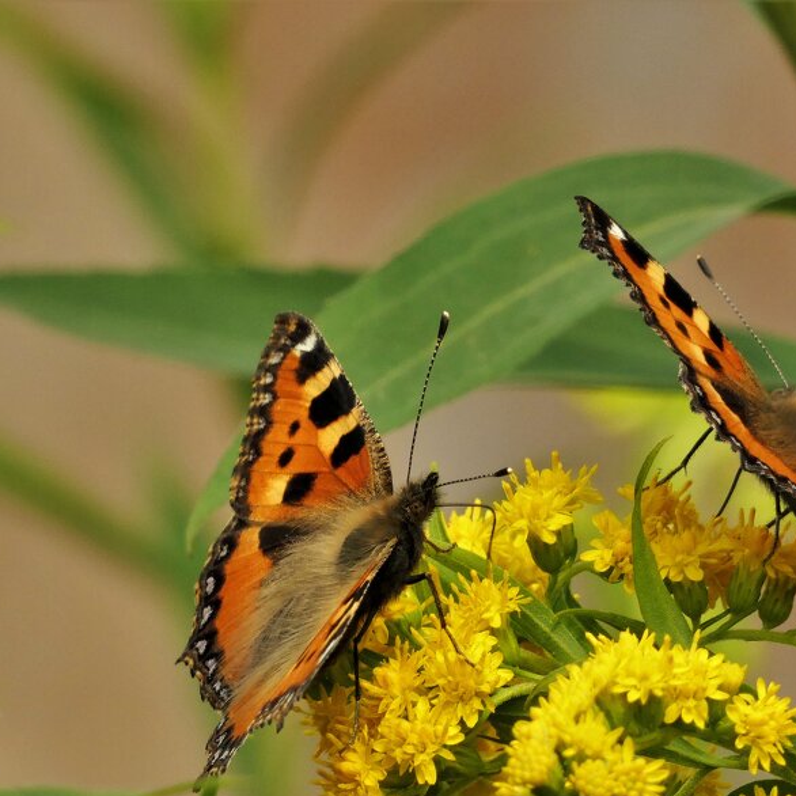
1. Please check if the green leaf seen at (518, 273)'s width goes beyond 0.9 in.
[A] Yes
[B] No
B
